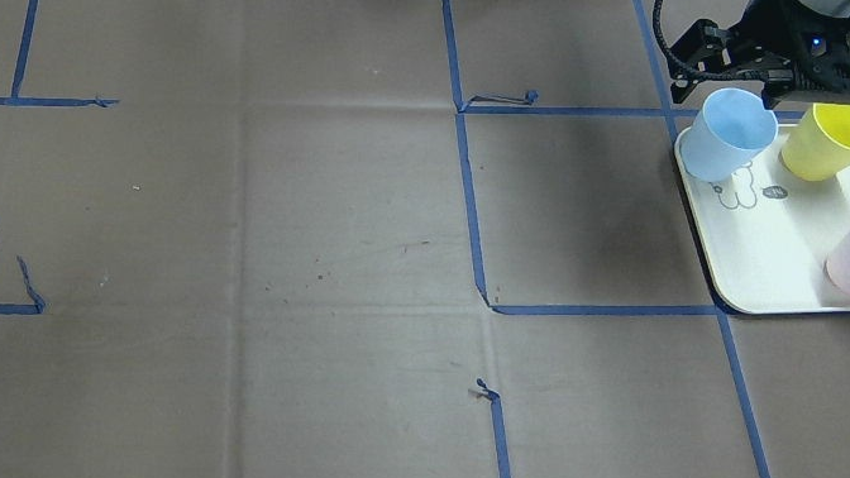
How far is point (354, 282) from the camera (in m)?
0.873
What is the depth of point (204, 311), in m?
0.851
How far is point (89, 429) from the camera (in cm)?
79.3
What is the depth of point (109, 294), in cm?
85.7
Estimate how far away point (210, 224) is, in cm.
90.1
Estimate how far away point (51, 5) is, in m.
1.031
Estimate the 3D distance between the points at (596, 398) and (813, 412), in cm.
20.6
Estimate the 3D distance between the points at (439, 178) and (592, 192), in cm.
16.4
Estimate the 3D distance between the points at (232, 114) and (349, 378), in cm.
31.7
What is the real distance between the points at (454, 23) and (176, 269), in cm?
44.4
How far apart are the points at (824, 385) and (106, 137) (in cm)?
75.7
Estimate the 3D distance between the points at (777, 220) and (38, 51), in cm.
82.4
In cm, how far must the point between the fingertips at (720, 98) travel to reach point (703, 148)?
6.4
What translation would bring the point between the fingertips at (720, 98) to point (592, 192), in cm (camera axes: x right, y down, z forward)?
-10.0, 9.4, 7.9
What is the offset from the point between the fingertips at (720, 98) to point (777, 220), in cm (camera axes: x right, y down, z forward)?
9.2, 12.3, 6.9
